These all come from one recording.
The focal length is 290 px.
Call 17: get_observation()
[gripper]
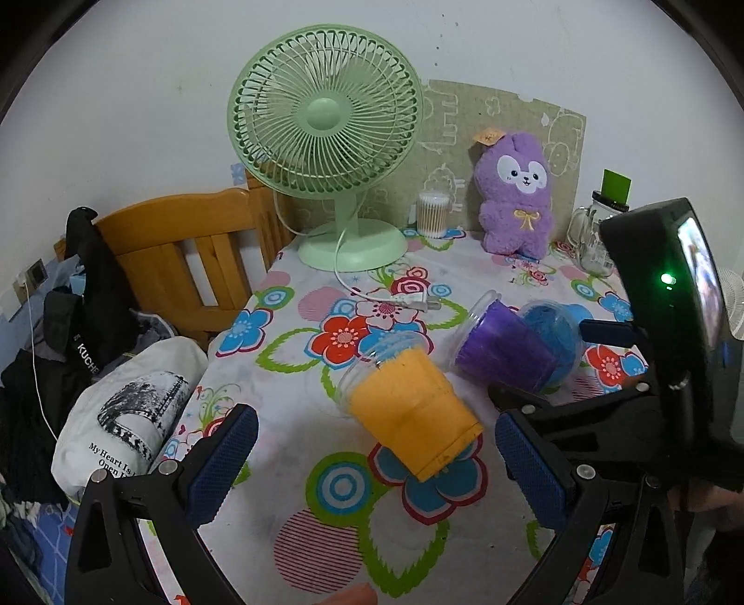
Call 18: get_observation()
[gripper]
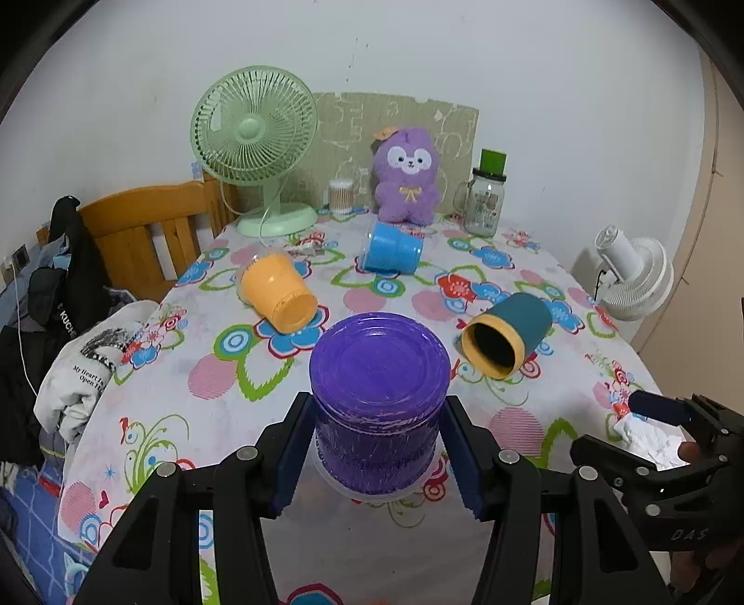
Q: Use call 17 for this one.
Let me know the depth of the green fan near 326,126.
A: 0.233 m
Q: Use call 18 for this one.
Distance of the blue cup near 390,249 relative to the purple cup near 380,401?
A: 0.304 m
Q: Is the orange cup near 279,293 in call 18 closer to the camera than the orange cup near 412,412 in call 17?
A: no
